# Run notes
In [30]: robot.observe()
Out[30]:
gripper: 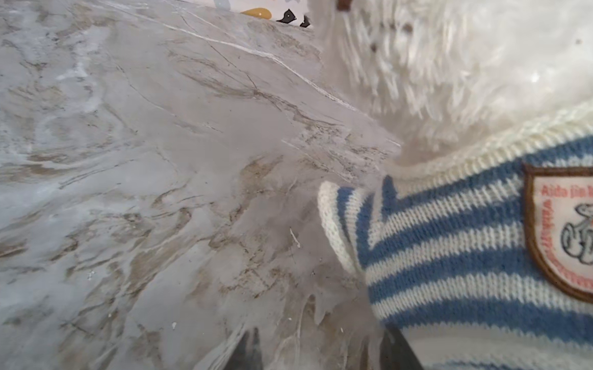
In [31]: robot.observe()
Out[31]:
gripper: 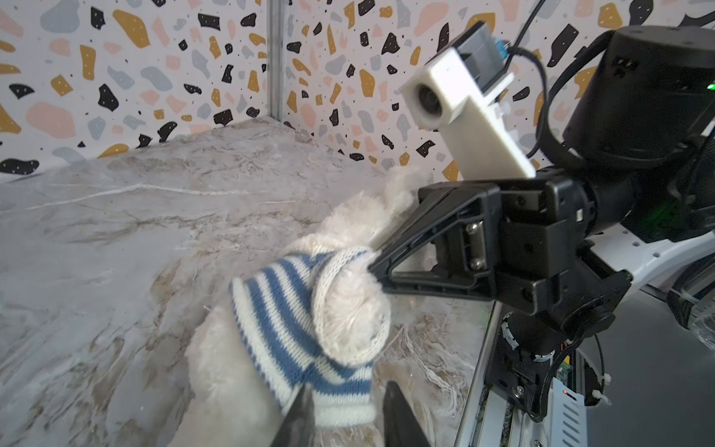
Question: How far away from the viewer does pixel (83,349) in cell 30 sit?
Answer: 20cm

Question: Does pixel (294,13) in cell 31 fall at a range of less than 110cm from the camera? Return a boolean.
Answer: true

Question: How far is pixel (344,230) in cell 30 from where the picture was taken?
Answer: 16cm

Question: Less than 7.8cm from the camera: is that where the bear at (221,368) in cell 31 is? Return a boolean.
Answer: false

